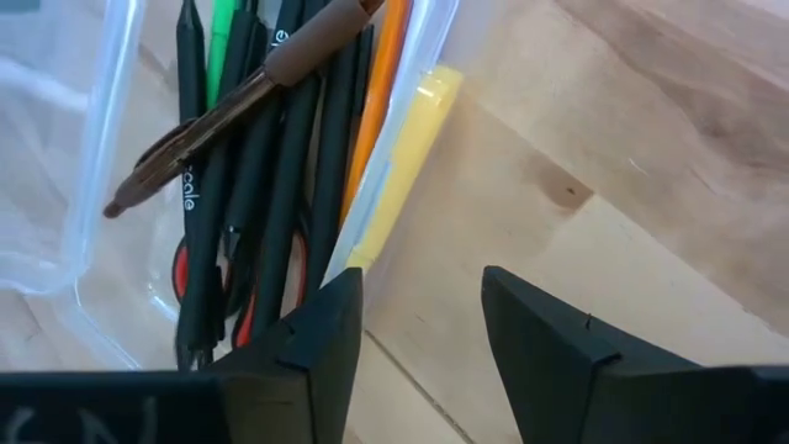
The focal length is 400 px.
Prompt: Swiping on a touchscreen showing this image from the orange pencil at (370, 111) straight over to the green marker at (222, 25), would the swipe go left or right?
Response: Left.

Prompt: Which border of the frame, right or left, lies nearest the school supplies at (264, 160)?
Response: Left.

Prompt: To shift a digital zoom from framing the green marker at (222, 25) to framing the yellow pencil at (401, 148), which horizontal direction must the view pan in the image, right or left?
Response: Right.

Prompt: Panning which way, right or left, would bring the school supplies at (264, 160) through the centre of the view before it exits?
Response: Left.

